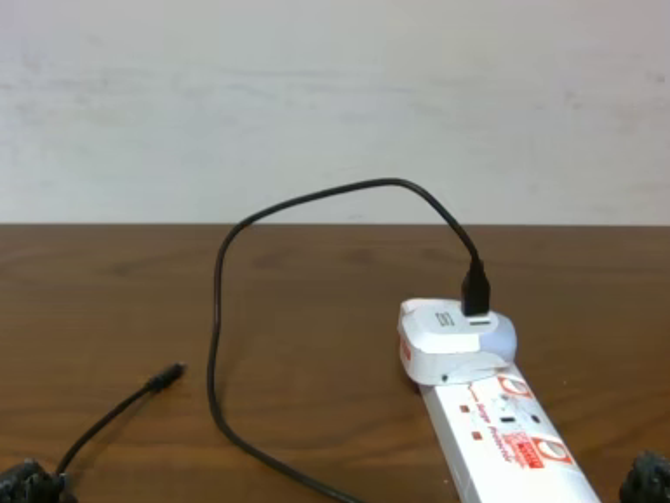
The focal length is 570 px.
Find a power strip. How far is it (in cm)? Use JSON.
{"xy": [526, 493], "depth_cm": 27.4}
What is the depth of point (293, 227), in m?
0.606
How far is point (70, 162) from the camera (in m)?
0.559
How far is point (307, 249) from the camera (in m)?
0.559
